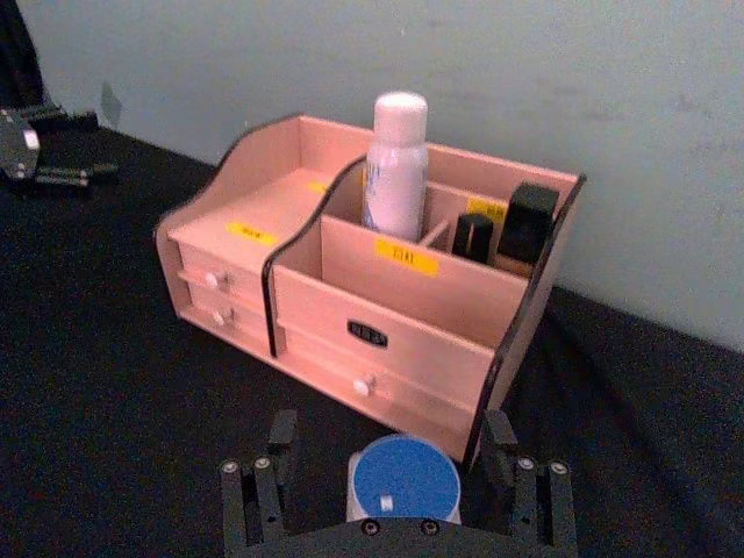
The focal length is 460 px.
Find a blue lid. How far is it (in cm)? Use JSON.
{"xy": [403, 476], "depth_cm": 22.6}
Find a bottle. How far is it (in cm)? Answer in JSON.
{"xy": [396, 156], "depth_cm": 30.7}
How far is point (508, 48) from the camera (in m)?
0.396
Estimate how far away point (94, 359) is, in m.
0.362
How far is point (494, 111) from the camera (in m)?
0.429
